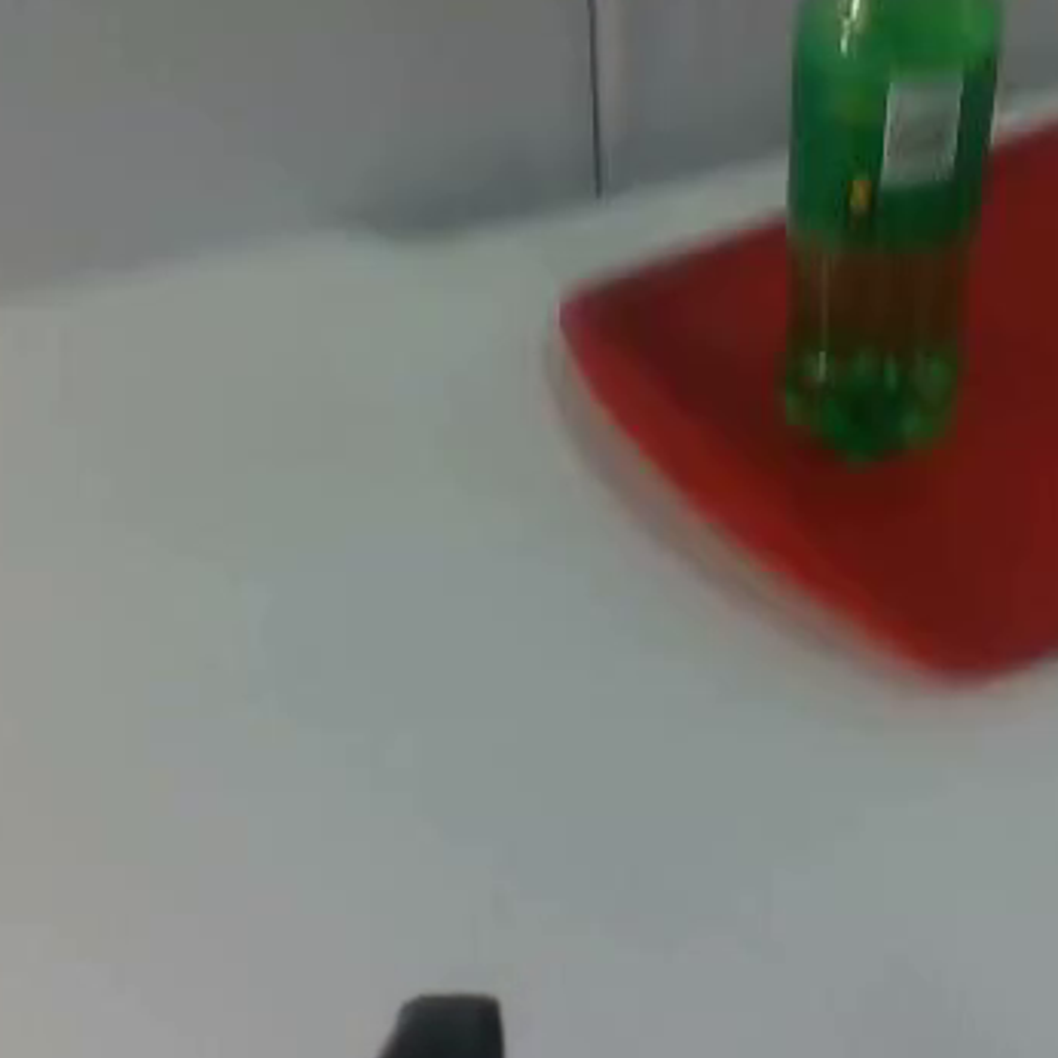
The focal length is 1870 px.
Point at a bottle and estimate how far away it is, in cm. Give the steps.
Location: (897, 44)
Endpoints: (792, 141), (985, 153)
Apparent size = sqrt((985 - 792)**2 + (153 - 141)**2) = 193 px
True size ~ 6.0 cm
Depth = focal length * true size / apparent size = 1870 * 6.0 / 193 = 58.1 cm
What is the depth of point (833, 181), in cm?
59.4
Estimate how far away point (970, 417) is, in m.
0.682
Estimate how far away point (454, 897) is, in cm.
52.7
